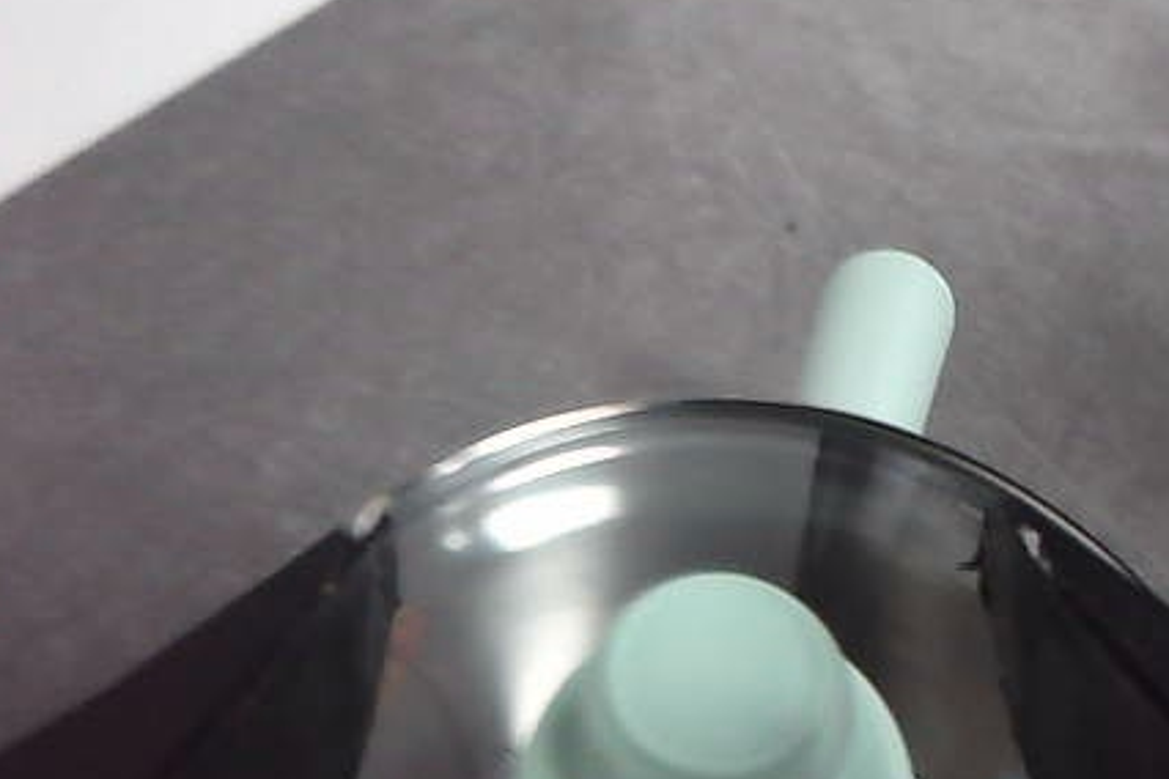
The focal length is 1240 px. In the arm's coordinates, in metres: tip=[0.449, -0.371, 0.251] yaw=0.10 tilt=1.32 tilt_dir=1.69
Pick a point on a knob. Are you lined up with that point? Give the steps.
Knob: pixel (717, 730)
Spot straight below the gripper: (719, 726)
Offset right in the image ≈ 0.000 m
Offset up in the image ≈ 0.000 m
Image right, in the arm's axes = (cos(yaw), sin(yaw)) = (cos(0.10), sin(0.10)) = (0.995, 0.100)
Image up, in the arm's axes = (-sin(yaw), cos(yaw)) = (-0.100, 0.995)
Move = offset right * image right + offset up * image up = 0.000 * (0.995, 0.100) + 0.000 * (-0.100, 0.995) = (0.000, 0.000) m
Target = tip + move = (0.449, -0.371) + (0.000, 0.000) = (0.449, -0.371) m
Distance to move = sqrt(0.000^2 + 0.000^2) = 0.000 m
Lined up (within 0.02 m)? 0.000 < 0.02, so yes
